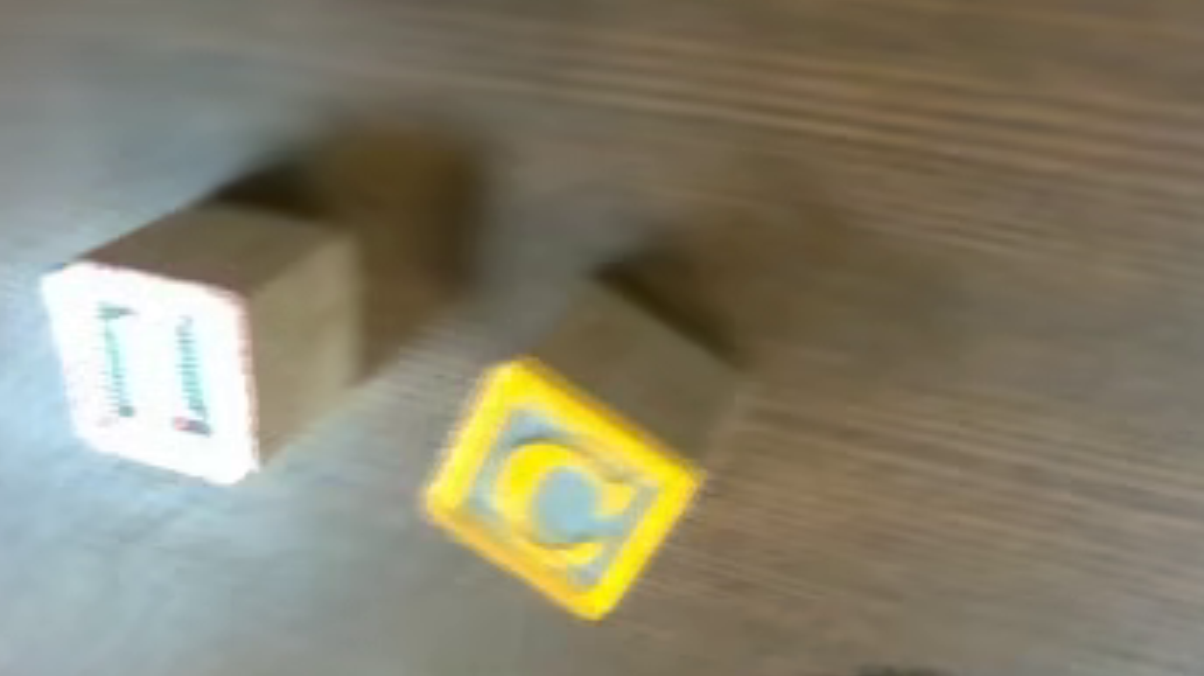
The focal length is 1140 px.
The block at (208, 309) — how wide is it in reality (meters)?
0.045
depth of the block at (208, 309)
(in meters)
0.159
